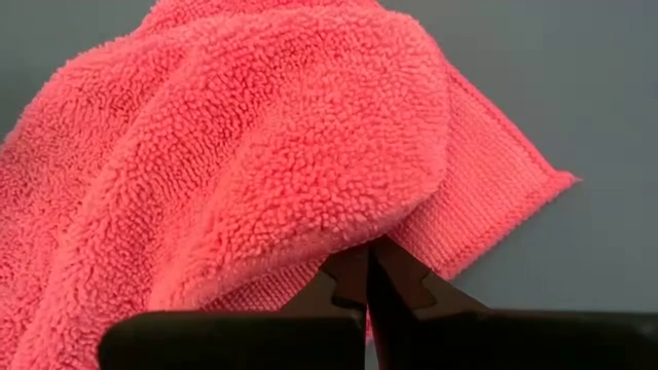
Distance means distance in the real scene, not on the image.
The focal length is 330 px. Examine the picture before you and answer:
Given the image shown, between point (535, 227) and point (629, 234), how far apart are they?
0.028 metres

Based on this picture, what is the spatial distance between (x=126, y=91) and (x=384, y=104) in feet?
0.326

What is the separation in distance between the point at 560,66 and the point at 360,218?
3.80 inches

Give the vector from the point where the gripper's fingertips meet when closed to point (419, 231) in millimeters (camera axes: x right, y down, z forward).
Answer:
(20, -3, 1)

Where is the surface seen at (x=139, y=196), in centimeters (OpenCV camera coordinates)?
(-6.7, 0.4, 11.7)

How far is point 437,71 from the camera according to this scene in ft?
0.359

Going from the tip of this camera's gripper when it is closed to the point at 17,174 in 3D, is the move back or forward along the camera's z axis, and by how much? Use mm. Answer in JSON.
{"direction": "forward", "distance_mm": 28}

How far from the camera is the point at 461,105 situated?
0.118 m

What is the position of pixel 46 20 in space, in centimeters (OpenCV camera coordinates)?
(-14.9, -8.8, 17.5)

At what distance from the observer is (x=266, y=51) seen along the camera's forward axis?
0.373 feet

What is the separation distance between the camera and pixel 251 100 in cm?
11.5

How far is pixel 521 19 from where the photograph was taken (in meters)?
0.126

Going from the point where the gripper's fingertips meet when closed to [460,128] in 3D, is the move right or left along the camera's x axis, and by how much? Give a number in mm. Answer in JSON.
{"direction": "right", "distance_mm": 35}

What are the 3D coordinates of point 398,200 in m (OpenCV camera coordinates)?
(0.020, 0.004, 0.097)

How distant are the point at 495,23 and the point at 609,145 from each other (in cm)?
6.1

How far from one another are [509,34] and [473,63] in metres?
0.017

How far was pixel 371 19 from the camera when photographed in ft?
0.361

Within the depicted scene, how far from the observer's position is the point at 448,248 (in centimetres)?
10.8

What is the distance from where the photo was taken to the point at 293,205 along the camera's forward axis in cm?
9.6

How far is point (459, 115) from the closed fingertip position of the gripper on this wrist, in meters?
0.057

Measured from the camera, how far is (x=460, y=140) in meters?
0.116

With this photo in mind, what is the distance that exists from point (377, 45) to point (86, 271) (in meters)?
0.126
